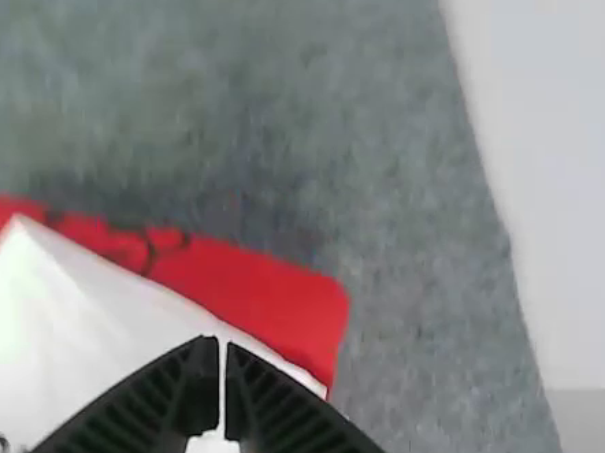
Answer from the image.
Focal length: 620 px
| farther item, the spot at [121, 441] vs the spot at [193, 407] | the spot at [193, 407] |
| farther item, the spot at [17, 356] vs the spot at [478, 210] | the spot at [478, 210] |
| farther item, the spot at [478, 294] vs the spot at [266, 270] | the spot at [478, 294] |
| depth reading for the spot at [475, 136] | 409 millimeters |
| the spot at [478, 210] / the spot at [121, 441] distance | 339 millimeters |
| line length the spot at [193, 407] to the spot at [17, 356] | 110 millimeters |
